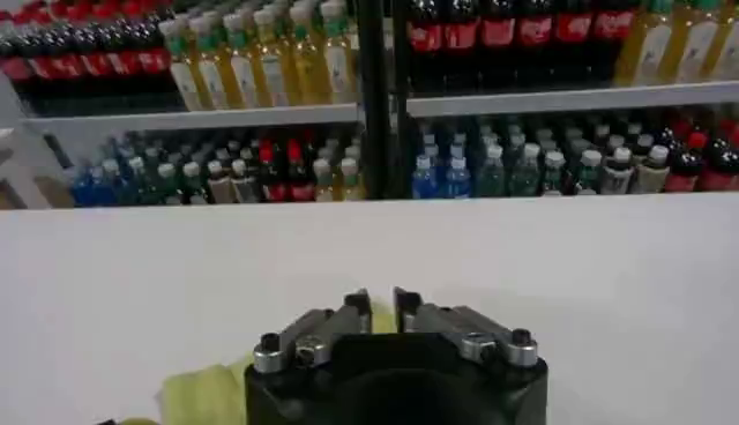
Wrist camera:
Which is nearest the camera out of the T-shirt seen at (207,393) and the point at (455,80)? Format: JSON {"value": "T-shirt seen at (207,393)"}
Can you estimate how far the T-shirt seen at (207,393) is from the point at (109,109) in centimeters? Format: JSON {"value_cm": 97.4}
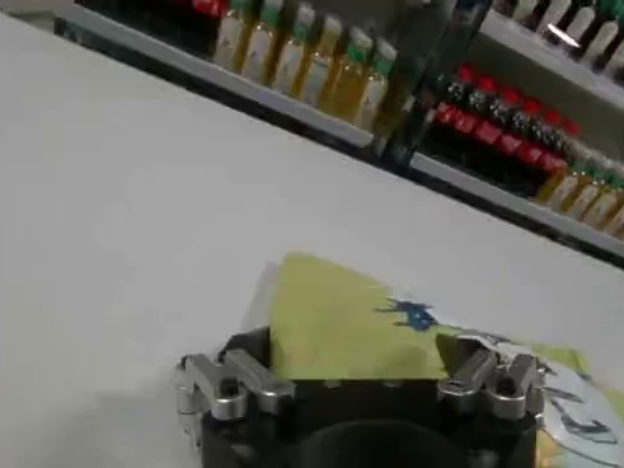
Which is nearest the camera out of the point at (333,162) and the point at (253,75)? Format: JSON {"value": "point at (333,162)"}
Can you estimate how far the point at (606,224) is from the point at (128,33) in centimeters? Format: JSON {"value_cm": 138.9}
